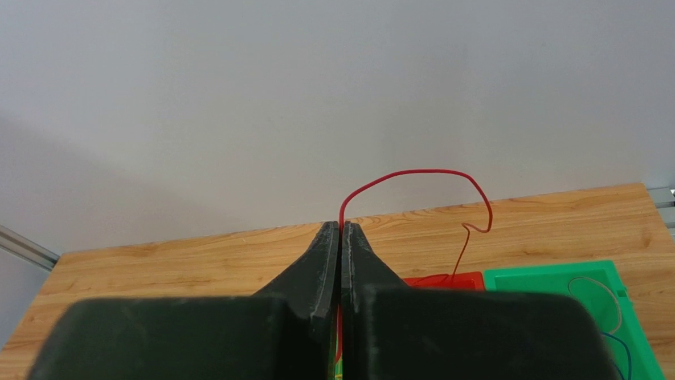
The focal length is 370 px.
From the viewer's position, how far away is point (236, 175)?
21.58 inches

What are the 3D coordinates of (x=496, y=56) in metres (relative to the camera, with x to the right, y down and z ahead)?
(0.156, -0.130, 0.357)

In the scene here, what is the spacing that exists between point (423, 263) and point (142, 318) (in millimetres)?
503

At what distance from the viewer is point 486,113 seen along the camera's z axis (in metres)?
0.412

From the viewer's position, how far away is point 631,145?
425 mm

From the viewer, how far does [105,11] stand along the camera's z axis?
36.6 cm

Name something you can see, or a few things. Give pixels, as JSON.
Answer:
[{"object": "red cable", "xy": [425, 170]}]

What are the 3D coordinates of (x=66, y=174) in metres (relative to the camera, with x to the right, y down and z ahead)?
(-0.441, -0.025, 0.593)

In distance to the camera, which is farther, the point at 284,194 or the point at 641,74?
the point at 284,194

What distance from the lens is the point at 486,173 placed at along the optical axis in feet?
1.599

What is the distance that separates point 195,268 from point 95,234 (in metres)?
0.261

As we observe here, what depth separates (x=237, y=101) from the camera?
17.20 inches

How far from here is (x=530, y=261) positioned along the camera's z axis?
458mm

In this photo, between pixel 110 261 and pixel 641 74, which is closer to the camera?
pixel 641 74

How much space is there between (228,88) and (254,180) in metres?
0.165

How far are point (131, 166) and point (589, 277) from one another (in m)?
0.610

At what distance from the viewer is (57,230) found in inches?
29.57
